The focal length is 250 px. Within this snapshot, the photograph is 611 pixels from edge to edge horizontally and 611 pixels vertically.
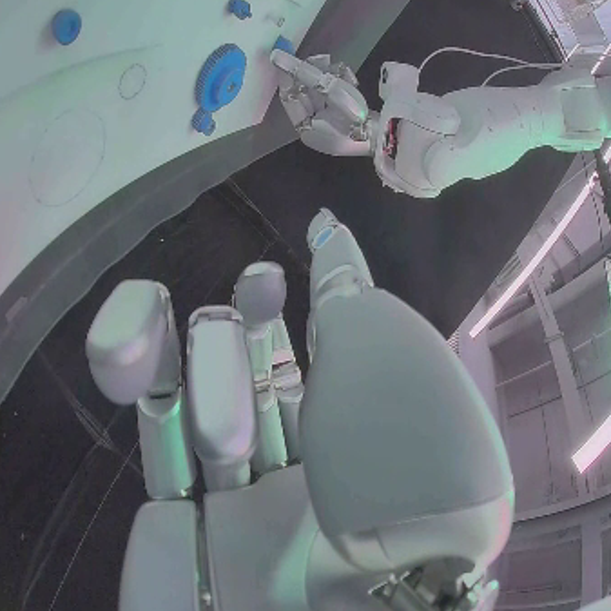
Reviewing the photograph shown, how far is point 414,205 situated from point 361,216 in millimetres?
249

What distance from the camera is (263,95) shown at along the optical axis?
0.307m

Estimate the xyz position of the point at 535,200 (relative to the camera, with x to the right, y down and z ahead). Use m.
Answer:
(1.212, -0.473, 0.891)

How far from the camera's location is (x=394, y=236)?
107.7 centimetres

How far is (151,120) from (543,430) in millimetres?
3114

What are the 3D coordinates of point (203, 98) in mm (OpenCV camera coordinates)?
(-100, -157, 194)

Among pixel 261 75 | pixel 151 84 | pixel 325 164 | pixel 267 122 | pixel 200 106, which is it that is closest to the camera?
pixel 151 84

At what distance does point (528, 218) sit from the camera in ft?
3.062

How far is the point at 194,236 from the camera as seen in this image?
0.757 metres

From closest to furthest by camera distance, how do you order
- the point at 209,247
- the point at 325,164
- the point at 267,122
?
1. the point at 267,122
2. the point at 209,247
3. the point at 325,164

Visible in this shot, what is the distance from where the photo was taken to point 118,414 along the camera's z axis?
53.8 centimetres

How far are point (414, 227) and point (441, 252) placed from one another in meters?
0.187

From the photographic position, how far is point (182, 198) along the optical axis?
0.322m

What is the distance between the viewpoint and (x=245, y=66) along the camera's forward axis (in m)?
0.203

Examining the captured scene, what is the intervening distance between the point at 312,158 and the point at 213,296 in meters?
0.608

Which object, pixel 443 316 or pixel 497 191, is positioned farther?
pixel 443 316

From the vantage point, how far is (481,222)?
0.990m

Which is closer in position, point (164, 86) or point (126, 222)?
point (164, 86)

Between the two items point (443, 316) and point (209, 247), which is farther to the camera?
point (443, 316)

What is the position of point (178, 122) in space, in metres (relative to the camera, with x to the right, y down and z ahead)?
(-0.128, -0.144, 0.201)

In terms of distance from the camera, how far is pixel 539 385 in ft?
5.911

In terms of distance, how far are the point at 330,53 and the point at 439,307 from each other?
114.5cm

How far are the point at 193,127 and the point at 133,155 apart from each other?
7.7 cm
